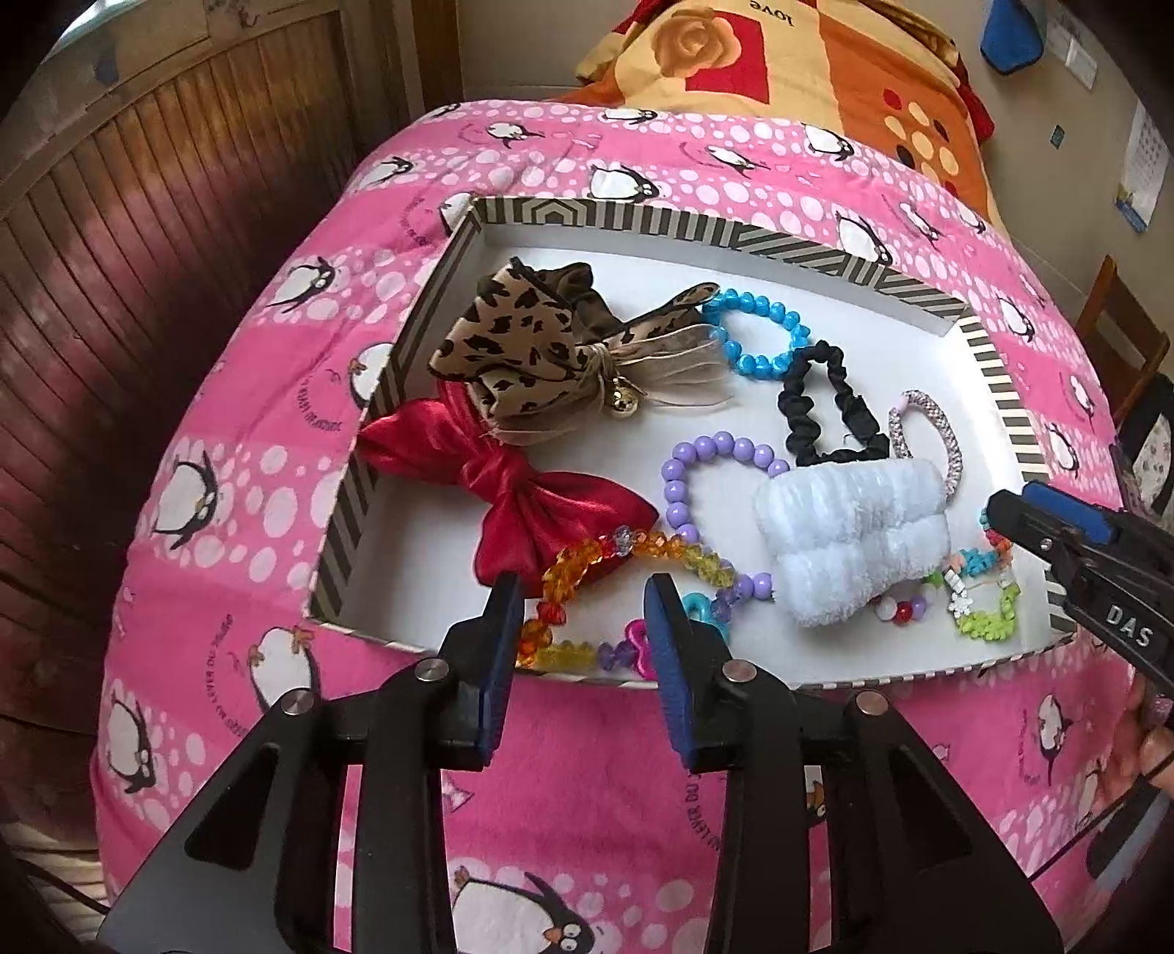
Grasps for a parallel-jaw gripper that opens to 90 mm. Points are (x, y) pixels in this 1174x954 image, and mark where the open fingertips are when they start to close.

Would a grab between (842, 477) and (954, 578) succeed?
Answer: No

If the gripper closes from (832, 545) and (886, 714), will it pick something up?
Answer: No

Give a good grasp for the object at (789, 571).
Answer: [[807, 451], [865, 649]]

